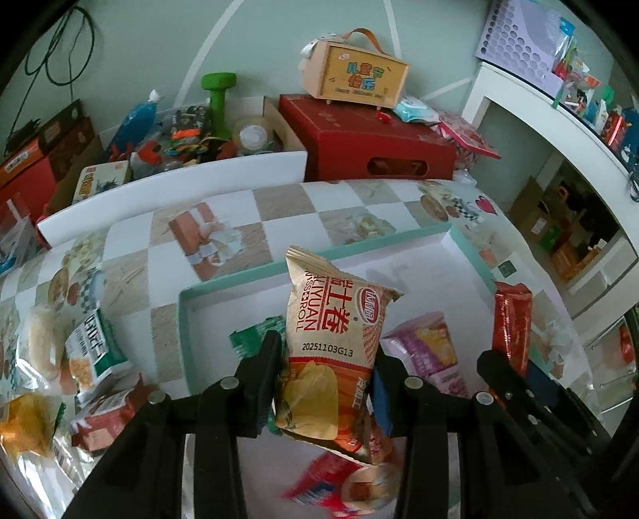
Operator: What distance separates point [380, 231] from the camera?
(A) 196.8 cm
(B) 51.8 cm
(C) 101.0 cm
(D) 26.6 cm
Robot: D
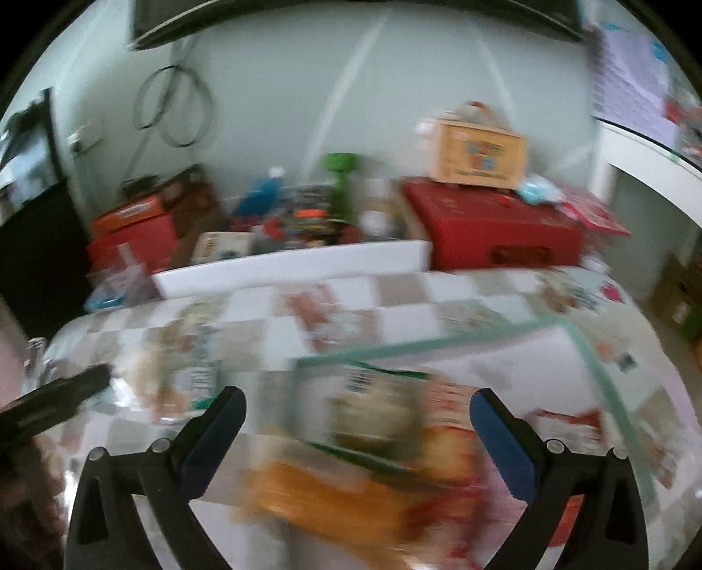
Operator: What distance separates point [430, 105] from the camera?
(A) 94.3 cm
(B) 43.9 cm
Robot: B
